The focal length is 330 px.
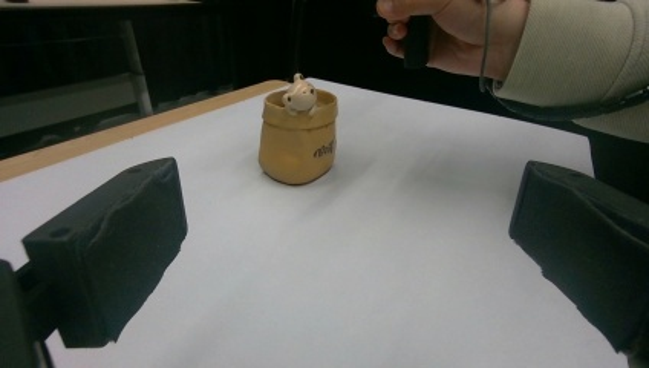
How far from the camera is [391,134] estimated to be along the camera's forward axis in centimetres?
47.3

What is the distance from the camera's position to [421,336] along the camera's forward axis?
0.659ft

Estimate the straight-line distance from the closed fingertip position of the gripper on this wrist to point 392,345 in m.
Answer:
0.128

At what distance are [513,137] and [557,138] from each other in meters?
0.070

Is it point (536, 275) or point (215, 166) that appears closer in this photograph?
point (536, 275)

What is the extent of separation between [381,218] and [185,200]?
7.24 inches

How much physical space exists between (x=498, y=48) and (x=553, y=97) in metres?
0.071

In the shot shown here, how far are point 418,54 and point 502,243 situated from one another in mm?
193

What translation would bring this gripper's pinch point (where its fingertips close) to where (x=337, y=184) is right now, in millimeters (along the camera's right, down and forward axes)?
(4, -1, 237)

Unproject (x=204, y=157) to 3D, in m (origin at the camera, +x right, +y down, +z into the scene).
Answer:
(-0.141, -0.032, 0.389)

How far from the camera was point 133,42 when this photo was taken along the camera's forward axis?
1620 mm

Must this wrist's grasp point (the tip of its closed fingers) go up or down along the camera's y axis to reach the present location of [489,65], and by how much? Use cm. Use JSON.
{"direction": "up", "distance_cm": 10.5}

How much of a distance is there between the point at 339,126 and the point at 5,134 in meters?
1.591

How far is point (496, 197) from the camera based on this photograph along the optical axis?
1.127ft

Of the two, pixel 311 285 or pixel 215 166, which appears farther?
pixel 215 166

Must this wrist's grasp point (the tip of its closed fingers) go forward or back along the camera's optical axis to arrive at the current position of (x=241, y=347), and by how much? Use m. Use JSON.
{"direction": "forward", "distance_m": 0.079}

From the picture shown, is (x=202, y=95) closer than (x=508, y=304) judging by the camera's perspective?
No

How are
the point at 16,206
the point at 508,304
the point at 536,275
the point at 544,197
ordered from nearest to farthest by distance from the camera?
the point at 544,197
the point at 508,304
the point at 536,275
the point at 16,206

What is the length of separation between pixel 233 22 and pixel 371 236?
141.1 centimetres

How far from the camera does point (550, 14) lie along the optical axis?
0.877 feet

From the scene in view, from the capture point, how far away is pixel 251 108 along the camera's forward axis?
54.5 cm

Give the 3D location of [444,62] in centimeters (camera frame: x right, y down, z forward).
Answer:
(11.6, -11.8, 31.9)

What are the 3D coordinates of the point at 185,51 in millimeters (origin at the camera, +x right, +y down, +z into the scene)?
(-929, -889, 2213)

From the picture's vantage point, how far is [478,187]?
35.6 centimetres

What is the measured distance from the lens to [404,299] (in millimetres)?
224

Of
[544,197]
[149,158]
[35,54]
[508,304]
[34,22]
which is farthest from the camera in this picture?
[35,54]

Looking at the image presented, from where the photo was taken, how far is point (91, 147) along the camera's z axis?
0.426m
